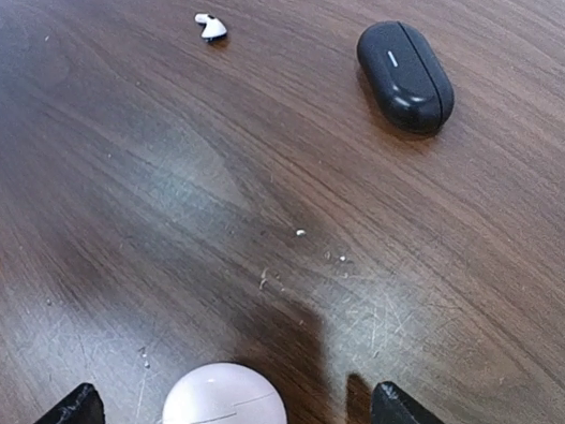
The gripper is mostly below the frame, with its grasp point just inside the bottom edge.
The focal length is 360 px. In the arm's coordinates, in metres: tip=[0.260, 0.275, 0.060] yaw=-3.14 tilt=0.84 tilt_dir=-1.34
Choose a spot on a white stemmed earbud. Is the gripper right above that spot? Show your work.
White stemmed earbud: pixel (214, 29)
Spot straight below the gripper: (258, 398)
Offset right in the image ≈ -0.019 m
Offset up in the image ≈ 0.202 m
Image right, in the arm's axes = (cos(yaw), sin(yaw)) = (cos(-3.14), sin(-3.14)) = (-1.000, -0.002)
Image up, in the arm's axes = (-sin(yaw), cos(yaw)) = (0.002, -1.000)
Move = offset right × image right + offset up × image up = -0.019 × (-1.000, -0.002) + 0.202 × (0.002, -1.000) = (0.019, -0.202) m
New position = tip + move = (0.260, 0.275) + (0.019, -0.202) = (0.279, 0.073) m
Length of the move = √(0.019² + (-0.202)²) = 0.203 m
Lined up (within 0.02 m)? 0.203 ≥ 0.02, so no
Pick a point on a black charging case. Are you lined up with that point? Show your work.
Black charging case: pixel (400, 63)
Spot straight below the gripper: (258, 398)
Offset right in the image ≈ 0.076 m
Offset up in the image ≈ 0.137 m
Image right, in the arm's axes = (cos(yaw), sin(yaw)) = (cos(-3.14), sin(-3.14)) = (-1.000, -0.002)
Image up, in the arm's axes = (-sin(yaw), cos(yaw)) = (0.002, -1.000)
Move = offset right × image right + offset up × image up = 0.076 × (-1.000, -0.002) + 0.137 × (0.002, -1.000) = (-0.076, -0.137) m
New position = tip + move = (0.260, 0.275) + (-0.076, -0.137) = (0.184, 0.138) m
Length of the move = √((-0.076)² + (-0.137)²) = 0.157 m
Lined up (within 0.02 m)? 0.157 ≥ 0.02, so no
